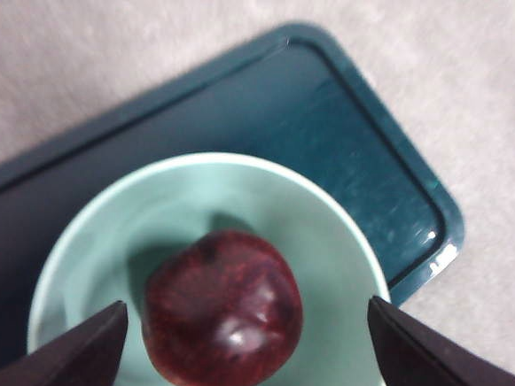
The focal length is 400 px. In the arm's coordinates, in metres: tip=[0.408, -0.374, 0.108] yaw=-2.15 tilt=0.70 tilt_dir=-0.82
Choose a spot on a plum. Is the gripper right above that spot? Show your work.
Plum: at (222, 313)
Spot straight below the gripper: (244, 313)
Gap right in the picture: about -0.007 m
Gap up in the picture: about 0.000 m
Picture right, in the arm's axes = (cos(yaw), sin(yaw)) = (cos(-2.15), sin(-2.15)) = (-0.547, -0.837)
Picture up, in the arm's axes = (-sin(yaw), cos(yaw)) = (0.837, -0.547)
Move = gap right * picture right + gap up * picture up = -0.007 * (-0.547, -0.837) + 0.000 * (0.837, -0.547) = (0.004, 0.006) m
Target = tip + move = (0.408, -0.374) + (0.004, 0.006) = (0.412, -0.368) m
Distance to move = sqrt(0.004^2 + 0.006^2) = 0.007 m
Lined up (within 0.02 m)? 0.007 < 0.02, so yes
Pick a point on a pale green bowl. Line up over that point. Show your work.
Pale green bowl: at (331, 257)
Spot straight below the gripper: (244, 313)
Gap right in the picture: about 0.039 m
Gap up in the picture: about 0.024 m
Picture right, in the arm's axes = (cos(yaw), sin(yaw)) = (cos(-2.15), sin(-2.15)) = (-0.547, -0.837)
Picture up, in the arm's axes = (-sin(yaw), cos(yaw)) = (0.837, -0.547)
Move = gap right * picture right + gap up * picture up = 0.039 * (-0.547, -0.837) + 0.024 * (0.837, -0.547) = (-0.001, -0.046) m
Target = tip + move = (0.408, -0.374) + (-0.001, -0.046) = (0.407, -0.420) m
Distance to move = sqrt((-0.001)^2 + (-0.046)^2) = 0.046 m
Lined up to begin with (within 0.02 m)? 0.046 >= 0.02, so no
